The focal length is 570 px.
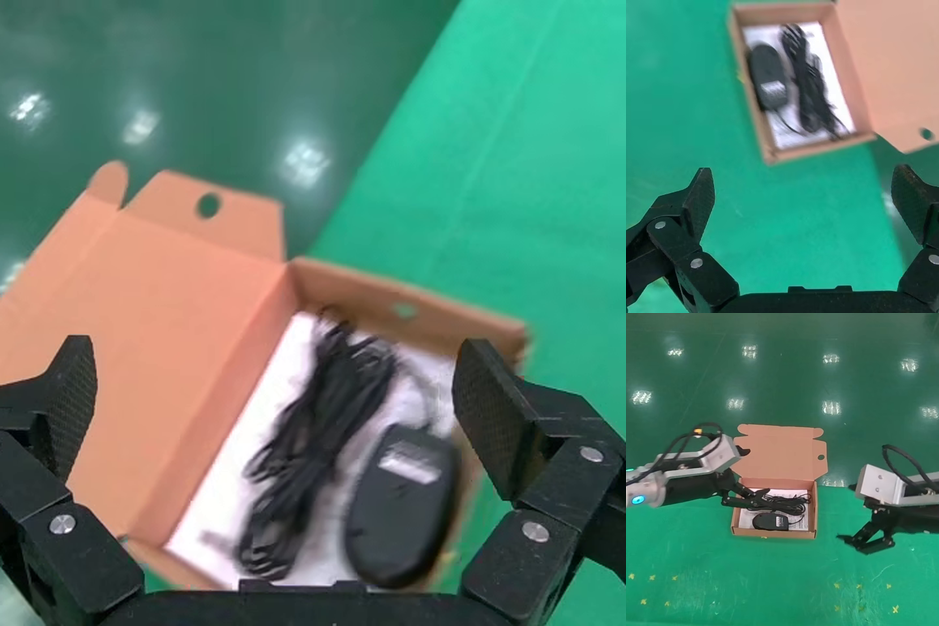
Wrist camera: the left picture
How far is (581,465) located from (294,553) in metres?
0.294

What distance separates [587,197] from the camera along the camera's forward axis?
0.446m

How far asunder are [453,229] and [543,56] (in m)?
0.196

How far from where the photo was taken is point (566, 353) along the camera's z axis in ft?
1.287

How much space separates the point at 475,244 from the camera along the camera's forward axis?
448mm

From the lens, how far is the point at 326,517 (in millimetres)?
372

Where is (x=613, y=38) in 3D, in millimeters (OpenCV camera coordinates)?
(253, -233, 516)

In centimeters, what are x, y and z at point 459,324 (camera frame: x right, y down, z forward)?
(9.4, 0.7, 38.5)

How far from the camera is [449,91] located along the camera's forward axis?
533 mm

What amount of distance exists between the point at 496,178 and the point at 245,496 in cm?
31.3

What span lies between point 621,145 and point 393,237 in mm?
182

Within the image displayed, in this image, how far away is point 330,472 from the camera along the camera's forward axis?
38.4 centimetres

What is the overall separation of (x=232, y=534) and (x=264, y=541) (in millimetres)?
26

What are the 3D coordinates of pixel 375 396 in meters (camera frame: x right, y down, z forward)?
(0.042, 0.059, 0.402)

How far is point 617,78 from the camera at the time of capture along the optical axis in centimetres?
49.4

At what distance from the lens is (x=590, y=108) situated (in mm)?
485

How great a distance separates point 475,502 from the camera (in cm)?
35.6

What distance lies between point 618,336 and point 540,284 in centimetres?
5.9
